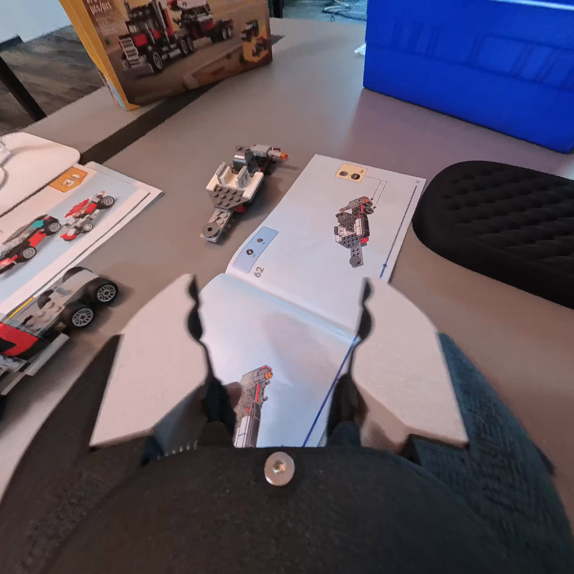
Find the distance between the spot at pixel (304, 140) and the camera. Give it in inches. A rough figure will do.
Around 13 inches.

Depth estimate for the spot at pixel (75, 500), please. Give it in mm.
Around 47 millimeters.

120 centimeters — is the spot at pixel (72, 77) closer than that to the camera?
No.

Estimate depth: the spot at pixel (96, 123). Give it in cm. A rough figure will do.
Around 38 centimeters.

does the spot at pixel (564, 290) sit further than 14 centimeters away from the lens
Yes.

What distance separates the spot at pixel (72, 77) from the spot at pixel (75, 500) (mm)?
Around 3589 millimeters.

